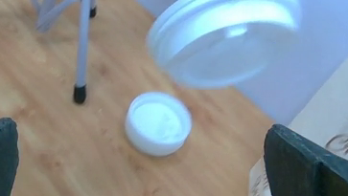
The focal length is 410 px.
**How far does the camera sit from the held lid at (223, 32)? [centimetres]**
The camera is 20.8 cm from the held lid at (223, 32).

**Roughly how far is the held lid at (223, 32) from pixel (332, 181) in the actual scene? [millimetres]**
It comes to 125 mm.

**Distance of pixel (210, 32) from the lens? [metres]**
About 0.205 m.

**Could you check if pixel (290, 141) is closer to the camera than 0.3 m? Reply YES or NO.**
YES

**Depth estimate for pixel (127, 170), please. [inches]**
Its depth is about 21.7 in.

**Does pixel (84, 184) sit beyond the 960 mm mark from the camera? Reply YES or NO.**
NO

